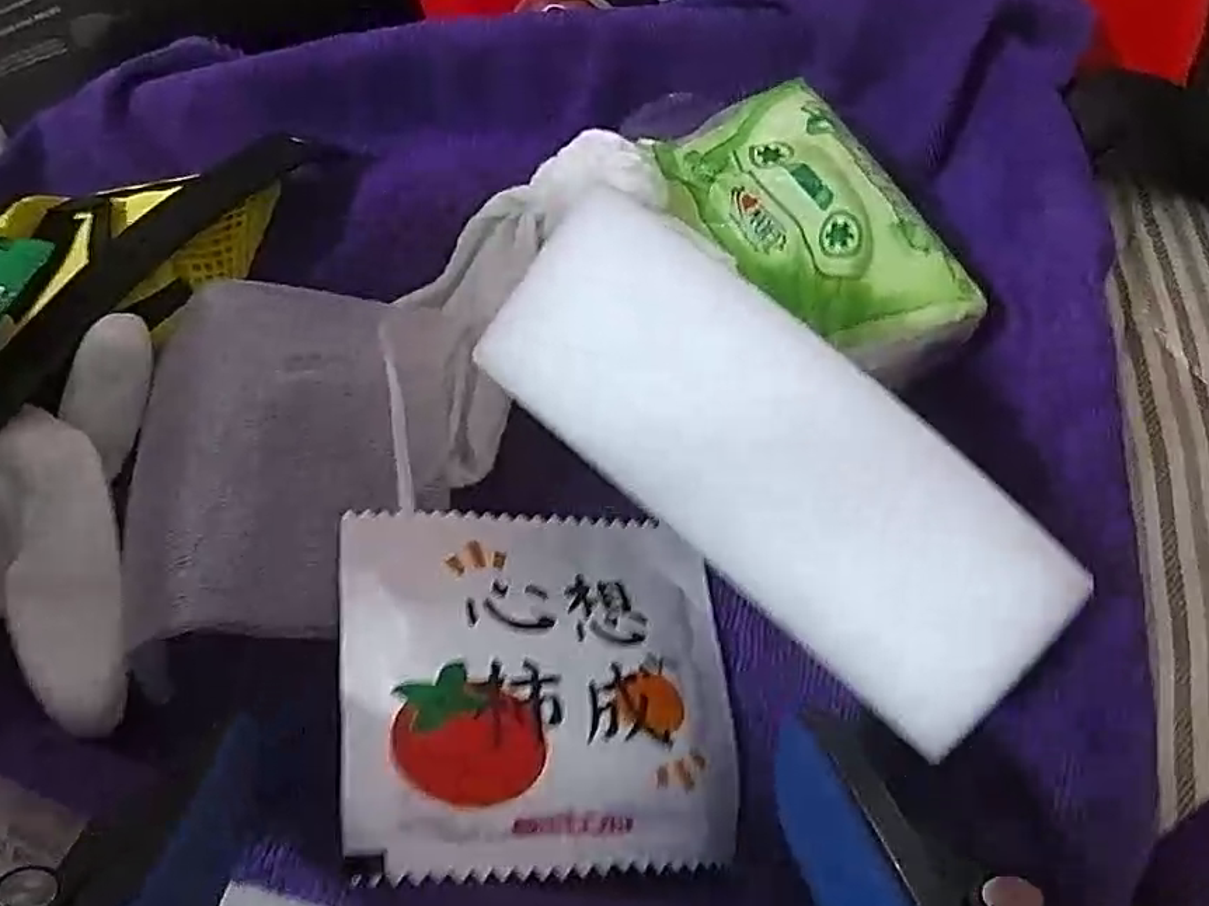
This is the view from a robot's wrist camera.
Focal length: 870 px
Can you estimate how wide the white foam block actually is in metres? Format: JSON
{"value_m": 0.030}
closer to camera: the white packet at [529, 671] or the white foam block? Format: JSON
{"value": "white foam block"}
